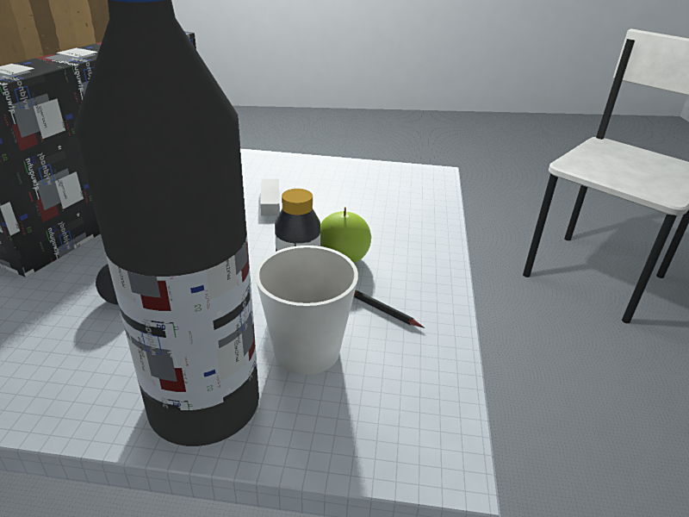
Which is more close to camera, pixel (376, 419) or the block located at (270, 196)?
pixel (376, 419)
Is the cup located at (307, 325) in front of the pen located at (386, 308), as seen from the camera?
yes
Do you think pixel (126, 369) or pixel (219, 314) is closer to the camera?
pixel (219, 314)
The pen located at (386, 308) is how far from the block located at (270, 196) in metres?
0.246
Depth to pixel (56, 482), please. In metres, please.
1.303
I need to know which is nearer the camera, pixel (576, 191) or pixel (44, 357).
pixel (44, 357)
